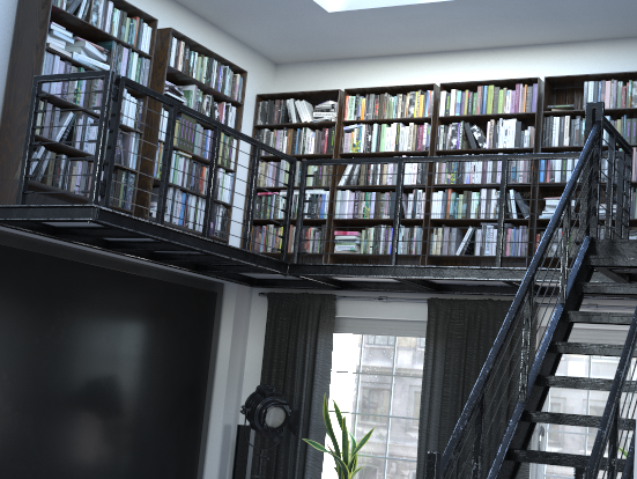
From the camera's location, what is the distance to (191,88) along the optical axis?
319 inches

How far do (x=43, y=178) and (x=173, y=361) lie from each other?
2297 mm

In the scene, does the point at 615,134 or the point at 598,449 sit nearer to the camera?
the point at 598,449

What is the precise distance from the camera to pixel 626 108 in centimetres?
760

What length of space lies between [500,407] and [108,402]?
2975 mm

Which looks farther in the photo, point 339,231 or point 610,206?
point 339,231

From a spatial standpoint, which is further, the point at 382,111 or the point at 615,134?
the point at 382,111

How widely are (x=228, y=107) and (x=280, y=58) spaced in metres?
1.16

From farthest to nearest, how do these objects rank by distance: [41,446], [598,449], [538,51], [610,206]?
[538,51]
[41,446]
[610,206]
[598,449]

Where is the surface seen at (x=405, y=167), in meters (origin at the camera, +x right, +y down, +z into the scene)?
(0.72, -0.60, 8.48)

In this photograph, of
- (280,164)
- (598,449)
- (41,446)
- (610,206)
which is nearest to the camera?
(598,449)

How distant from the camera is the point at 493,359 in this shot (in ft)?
14.1

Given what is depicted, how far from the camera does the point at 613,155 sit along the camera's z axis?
6366 millimetres

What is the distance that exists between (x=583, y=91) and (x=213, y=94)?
2.99m

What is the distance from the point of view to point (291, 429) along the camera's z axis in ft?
26.5

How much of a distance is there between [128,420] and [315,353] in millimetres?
1649

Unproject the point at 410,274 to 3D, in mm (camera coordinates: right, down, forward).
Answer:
(685, 261, 7546)

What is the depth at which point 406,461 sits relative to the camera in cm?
843

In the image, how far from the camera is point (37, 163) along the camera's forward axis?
6728mm

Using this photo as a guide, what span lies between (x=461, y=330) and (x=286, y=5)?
2934 millimetres

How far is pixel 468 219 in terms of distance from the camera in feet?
26.5

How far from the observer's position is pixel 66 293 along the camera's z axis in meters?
7.48

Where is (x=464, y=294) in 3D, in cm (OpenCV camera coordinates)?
(119, 45, 829)
